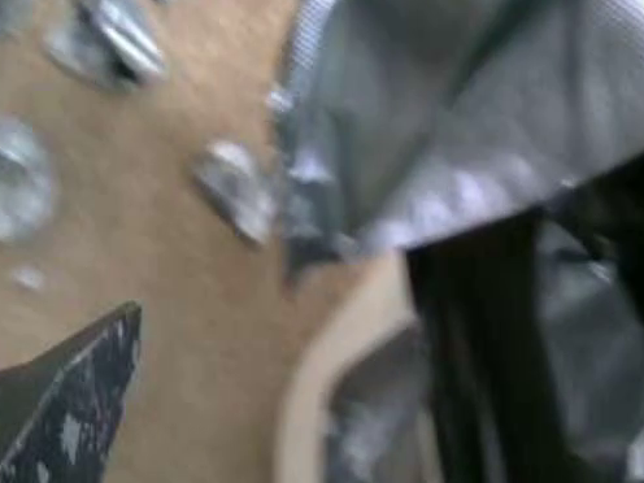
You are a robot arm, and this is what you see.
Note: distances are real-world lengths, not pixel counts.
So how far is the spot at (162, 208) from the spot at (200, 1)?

13.5 centimetres

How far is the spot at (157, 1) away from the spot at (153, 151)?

9.1 centimetres

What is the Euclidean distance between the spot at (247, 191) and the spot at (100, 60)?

11.6 centimetres

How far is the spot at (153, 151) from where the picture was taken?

43.7 centimetres

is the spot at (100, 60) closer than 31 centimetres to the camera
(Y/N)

N

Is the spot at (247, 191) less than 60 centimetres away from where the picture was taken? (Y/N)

Y

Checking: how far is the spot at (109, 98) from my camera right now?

43.2 centimetres

